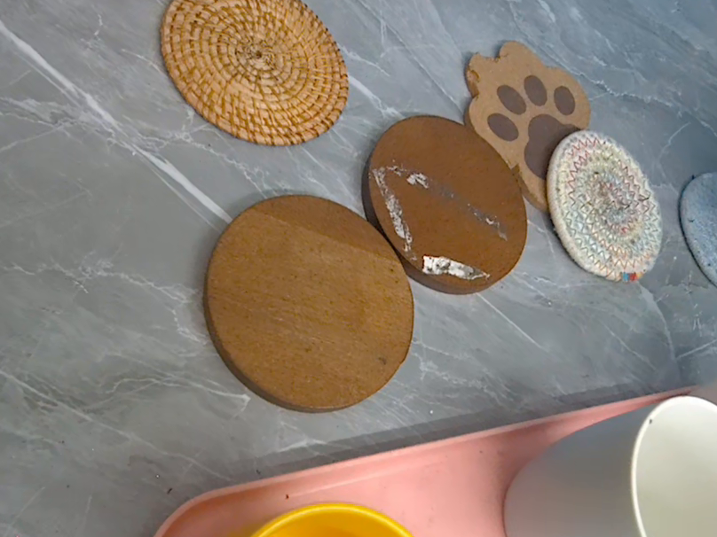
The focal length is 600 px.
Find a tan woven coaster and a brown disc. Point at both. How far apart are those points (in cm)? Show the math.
Tan woven coaster: at (254, 60), depth ~ 34.3 cm
Brown disc: at (307, 289), depth ~ 30.5 cm
Offset across the image ~ 13.0 cm
Depth offset = 34.3 - 30.5 = 3.8 cm
Distance = sqrt(offset across the image**2 + depth offset**2) = sqrt(13.0**2 + 3.8**2) = 13.5 cm
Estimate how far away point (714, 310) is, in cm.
44.8
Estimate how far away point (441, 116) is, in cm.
39.6
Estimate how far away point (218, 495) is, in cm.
25.3
